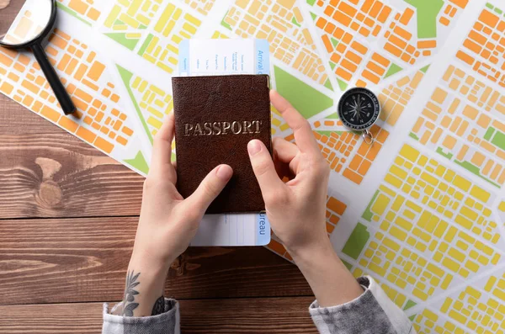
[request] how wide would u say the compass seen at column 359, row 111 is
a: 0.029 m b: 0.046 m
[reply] b
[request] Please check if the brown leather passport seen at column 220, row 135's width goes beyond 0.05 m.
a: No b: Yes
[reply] b
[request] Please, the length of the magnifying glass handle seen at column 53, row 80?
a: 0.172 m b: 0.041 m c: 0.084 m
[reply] c
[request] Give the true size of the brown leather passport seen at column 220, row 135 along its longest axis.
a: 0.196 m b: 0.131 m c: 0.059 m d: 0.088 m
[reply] b
